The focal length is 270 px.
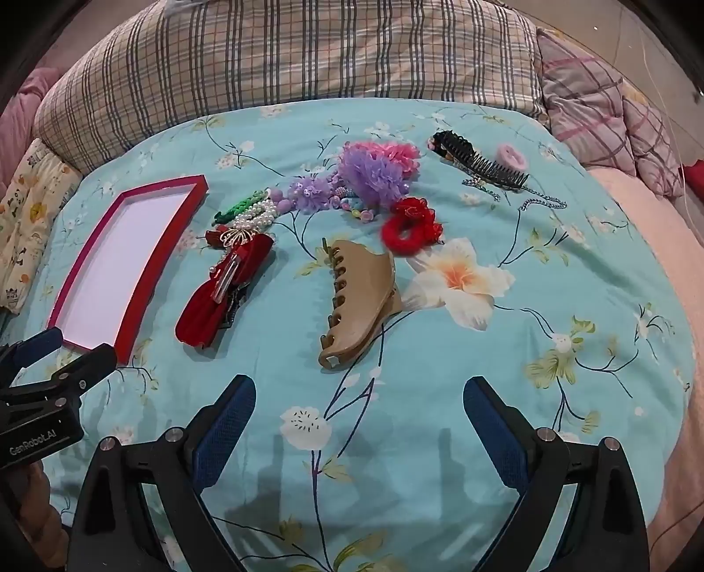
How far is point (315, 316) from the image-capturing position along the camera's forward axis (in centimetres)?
21.2

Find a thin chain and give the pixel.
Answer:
(546,202)

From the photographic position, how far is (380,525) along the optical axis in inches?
4.74

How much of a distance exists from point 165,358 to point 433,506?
25.2 centimetres

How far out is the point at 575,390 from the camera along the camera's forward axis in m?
0.149

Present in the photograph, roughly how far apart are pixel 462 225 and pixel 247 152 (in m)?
0.356

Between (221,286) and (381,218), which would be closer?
(221,286)

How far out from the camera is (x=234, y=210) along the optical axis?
0.300 meters

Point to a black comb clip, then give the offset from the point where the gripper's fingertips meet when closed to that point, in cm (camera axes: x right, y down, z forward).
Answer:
(480, 163), offset (16.9, -22.8, 18.3)

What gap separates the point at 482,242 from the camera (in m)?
0.245

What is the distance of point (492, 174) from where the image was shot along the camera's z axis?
0.302 meters

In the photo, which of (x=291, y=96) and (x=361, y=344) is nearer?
(x=361, y=344)

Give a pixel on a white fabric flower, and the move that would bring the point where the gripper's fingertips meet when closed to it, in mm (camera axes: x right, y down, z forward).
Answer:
(462, 282), offset (88, -53, 88)

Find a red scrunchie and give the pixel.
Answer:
(409, 227)

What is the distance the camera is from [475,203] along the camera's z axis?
263 mm

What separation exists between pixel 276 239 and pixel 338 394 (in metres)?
0.185

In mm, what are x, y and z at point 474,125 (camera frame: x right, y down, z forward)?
(208, -312, 375)

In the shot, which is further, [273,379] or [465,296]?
[465,296]

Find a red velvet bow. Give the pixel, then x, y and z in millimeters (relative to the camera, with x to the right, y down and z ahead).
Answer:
(220, 304), at (-116, 2, 212)

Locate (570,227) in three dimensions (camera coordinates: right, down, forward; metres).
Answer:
(0.267, -0.093, 0.254)

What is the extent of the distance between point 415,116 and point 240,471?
529 millimetres

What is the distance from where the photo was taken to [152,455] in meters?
0.054
